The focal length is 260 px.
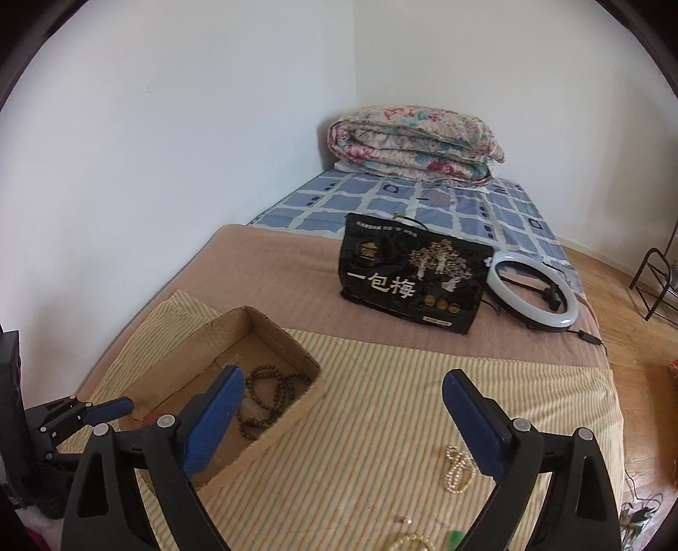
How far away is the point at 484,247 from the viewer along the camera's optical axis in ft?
1.06

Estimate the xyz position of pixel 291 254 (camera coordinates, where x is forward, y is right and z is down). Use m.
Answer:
(0.569, -0.110, -0.091)

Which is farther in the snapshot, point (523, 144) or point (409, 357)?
point (523, 144)

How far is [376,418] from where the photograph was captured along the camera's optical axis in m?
0.30

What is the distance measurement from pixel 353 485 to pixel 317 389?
0.406 ft

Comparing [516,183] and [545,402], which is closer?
[545,402]

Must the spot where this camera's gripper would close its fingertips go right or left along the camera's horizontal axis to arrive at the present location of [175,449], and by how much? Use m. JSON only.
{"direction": "left", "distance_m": 0.053}

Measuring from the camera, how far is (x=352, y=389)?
1.090 feet

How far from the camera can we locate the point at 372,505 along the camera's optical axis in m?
0.22

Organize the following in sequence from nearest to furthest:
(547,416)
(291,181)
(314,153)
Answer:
(547,416) → (291,181) → (314,153)

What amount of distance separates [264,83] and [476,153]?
81.1 centimetres

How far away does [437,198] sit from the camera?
2.813 ft

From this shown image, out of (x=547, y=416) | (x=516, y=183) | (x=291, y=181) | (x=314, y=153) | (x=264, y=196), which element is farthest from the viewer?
(x=516, y=183)

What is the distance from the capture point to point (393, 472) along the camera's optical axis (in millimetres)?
245

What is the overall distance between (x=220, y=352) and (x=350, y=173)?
0.98 meters

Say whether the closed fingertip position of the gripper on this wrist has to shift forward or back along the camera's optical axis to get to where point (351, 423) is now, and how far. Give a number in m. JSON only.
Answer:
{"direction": "forward", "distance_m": 0.166}

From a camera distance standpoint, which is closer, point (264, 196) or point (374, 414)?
point (374, 414)

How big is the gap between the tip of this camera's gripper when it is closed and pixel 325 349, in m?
0.26

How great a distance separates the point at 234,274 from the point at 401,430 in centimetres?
43.4

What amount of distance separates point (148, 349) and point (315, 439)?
332 mm

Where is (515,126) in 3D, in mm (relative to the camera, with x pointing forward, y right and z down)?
(972, 964, -930)

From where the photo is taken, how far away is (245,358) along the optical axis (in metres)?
0.36

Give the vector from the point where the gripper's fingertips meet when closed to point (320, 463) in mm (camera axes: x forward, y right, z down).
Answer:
(127, -25, 159)

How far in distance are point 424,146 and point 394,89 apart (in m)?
0.58

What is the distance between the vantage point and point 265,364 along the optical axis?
13.88 inches

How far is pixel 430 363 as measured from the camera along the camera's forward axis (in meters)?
0.35

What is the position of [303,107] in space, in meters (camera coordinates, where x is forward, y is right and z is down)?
(0.808, -0.144, -0.723)
